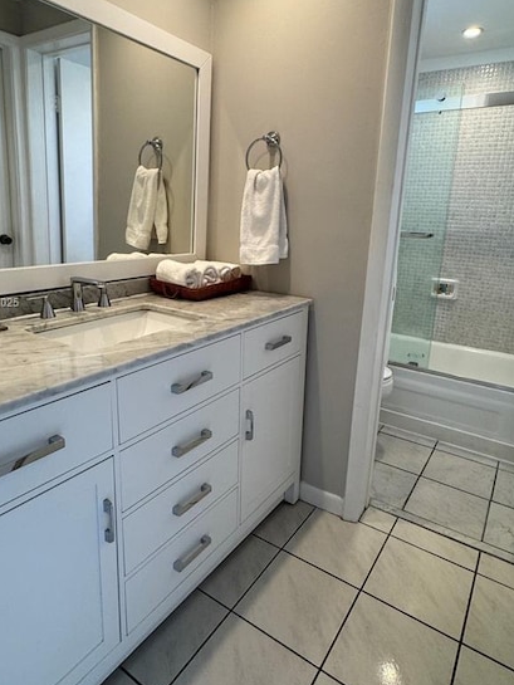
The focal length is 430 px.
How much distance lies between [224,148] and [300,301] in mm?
768

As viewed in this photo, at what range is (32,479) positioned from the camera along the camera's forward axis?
89 centimetres

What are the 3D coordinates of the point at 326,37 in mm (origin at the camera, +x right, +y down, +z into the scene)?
(256, -1137, 1492)

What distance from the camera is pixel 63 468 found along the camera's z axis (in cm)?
94

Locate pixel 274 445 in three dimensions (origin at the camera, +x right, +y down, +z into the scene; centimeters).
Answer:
(7, 39, 173)

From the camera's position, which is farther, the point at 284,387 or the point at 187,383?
the point at 284,387

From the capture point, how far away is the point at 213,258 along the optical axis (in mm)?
2015

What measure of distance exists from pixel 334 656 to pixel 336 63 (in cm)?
195

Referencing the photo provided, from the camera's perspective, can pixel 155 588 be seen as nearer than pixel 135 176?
Yes

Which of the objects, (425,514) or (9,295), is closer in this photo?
(9,295)

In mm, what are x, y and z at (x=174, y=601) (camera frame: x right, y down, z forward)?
(-248, 763, 1367)

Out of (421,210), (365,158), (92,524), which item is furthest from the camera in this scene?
(421,210)

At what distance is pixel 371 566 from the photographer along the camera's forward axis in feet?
5.51

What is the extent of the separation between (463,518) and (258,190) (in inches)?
65.1

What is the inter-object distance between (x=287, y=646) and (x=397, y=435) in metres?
1.48

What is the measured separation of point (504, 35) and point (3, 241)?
2833 mm

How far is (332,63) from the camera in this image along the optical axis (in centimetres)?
150

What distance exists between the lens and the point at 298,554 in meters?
1.71

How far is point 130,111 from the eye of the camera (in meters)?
1.57

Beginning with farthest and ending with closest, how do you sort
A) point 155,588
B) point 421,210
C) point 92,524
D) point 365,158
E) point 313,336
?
1. point 421,210
2. point 313,336
3. point 365,158
4. point 155,588
5. point 92,524

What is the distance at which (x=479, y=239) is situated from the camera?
9.25ft

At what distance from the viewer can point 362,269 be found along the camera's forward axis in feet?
5.34

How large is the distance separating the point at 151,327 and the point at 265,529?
3.12ft
